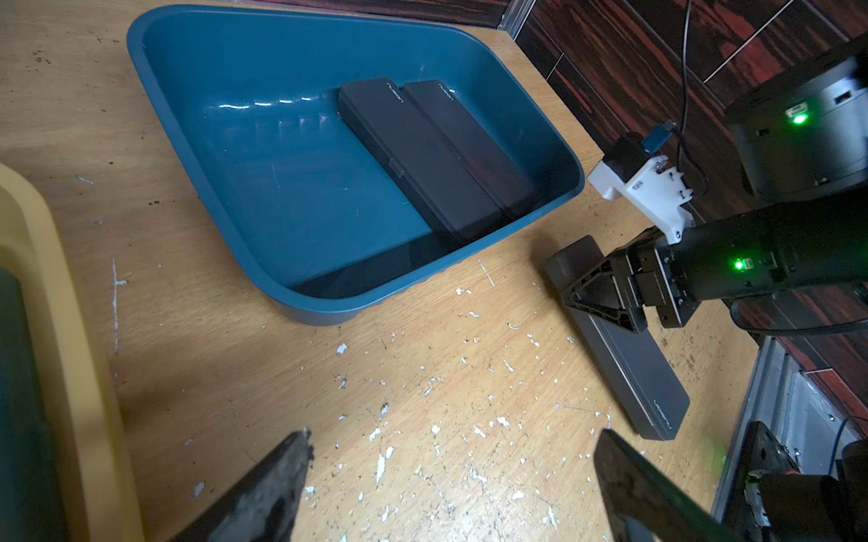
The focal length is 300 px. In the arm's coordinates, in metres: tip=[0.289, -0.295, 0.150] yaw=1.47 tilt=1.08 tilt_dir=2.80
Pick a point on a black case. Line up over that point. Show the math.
Black case: at (384, 119)
Spot straight below the gripper: (359, 463)
Offset right in the picture ~ -0.023 m (measured parallel to the ground, though from here the point appears right of the landing spot)
Offset up in the picture ~ 0.280 m
Picture right, in the arm's axes = (cos(yaw), sin(yaw)) = (cos(1.47), sin(1.47)) = (0.101, 0.995)
Picture up, in the arm's axes = (-sin(yaw), cos(yaw)) = (-0.995, 0.101)
Move = offset right * picture right + offset up * picture up = -0.023 * (0.101, 0.995) + 0.280 * (-0.995, 0.101) = (-0.281, 0.005) m
New position = tip + move = (0.289, -0.295) + (-0.281, 0.005) = (0.008, -0.290) m
Length of the move = sqrt((-0.281)**2 + 0.005**2) = 0.281 m
Lined up before the move (within 0.02 m)? 0.281 >= 0.02, so no
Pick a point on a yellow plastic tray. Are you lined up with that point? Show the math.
Yellow plastic tray: at (91, 486)
Spot straight below the gripper: (359, 463)
Offset right in the picture ~ -0.105 m
Offset up in the picture ~ -0.010 m
Picture right, in the arm's axes = (cos(yaw), sin(yaw)) = (cos(1.47), sin(1.47)) = (0.101, 0.995)
Picture up, in the arm's axes = (-sin(yaw), cos(yaw)) = (-0.995, 0.101)
Move = offset right * picture right + offset up * picture up = -0.105 * (0.101, 0.995) + (-0.010) * (-0.995, 0.101) = (-0.001, -0.105) m
New position = tip + move = (0.289, -0.295) + (-0.001, -0.105) = (0.288, -0.400) m
Length of the move = sqrt((-0.001)**2 + (-0.105)**2) = 0.105 m
Lined up (within 0.02 m)? 0.105 >= 0.02, so no
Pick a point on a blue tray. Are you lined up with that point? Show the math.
Blue tray: at (330, 240)
Spot straight below the gripper: (359, 463)
Offset right in the picture ~ -0.049 m
Offset up in the picture ~ 0.154 m
Picture right, in the arm's axes = (cos(yaw), sin(yaw)) = (cos(1.47), sin(1.47)) = (0.101, 0.995)
Picture up, in the arm's axes = (-sin(yaw), cos(yaw)) = (-0.995, 0.101)
Move = offset right * picture right + offset up * picture up = -0.049 * (0.101, 0.995) + 0.154 * (-0.995, 0.101) = (-0.158, -0.033) m
New position = tip + move = (0.289, -0.295) + (-0.158, -0.033) = (0.131, -0.328) m
Length of the move = sqrt((-0.158)**2 + (-0.033)**2) = 0.161 m
Lined up (within 0.02 m)? 0.161 >= 0.02, so no
